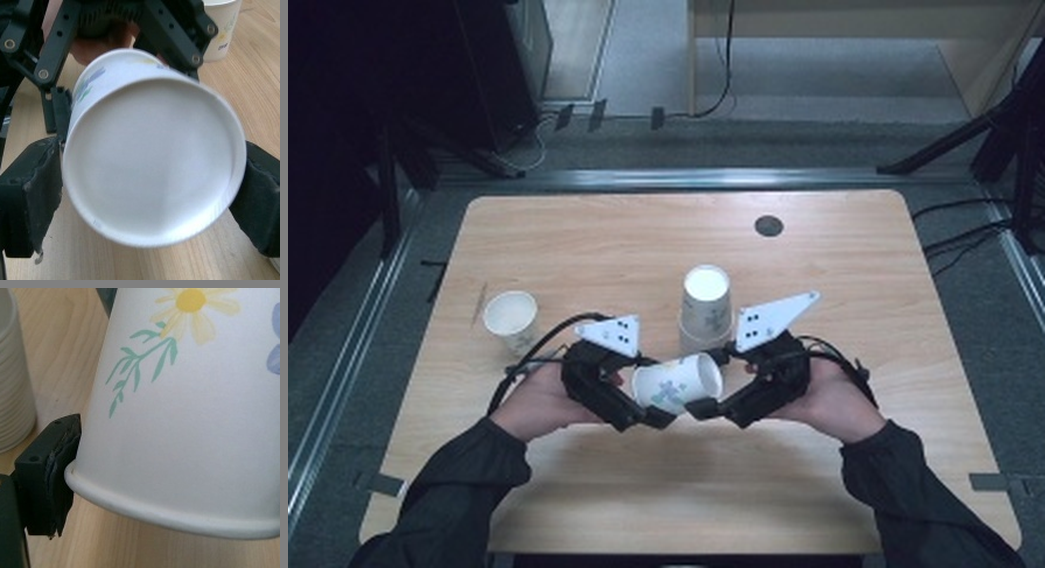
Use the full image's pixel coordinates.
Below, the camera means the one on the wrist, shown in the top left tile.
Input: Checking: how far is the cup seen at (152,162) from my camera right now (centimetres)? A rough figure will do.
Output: Its depth is about 7cm.
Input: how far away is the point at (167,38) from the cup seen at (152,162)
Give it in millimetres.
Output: My estimate is 100mm.
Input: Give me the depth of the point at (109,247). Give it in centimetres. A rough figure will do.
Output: That's 21cm.
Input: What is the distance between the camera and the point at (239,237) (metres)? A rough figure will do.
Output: 0.21m, roughly.
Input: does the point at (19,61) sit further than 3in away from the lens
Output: yes
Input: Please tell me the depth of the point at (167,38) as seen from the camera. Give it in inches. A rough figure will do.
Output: About 6in.
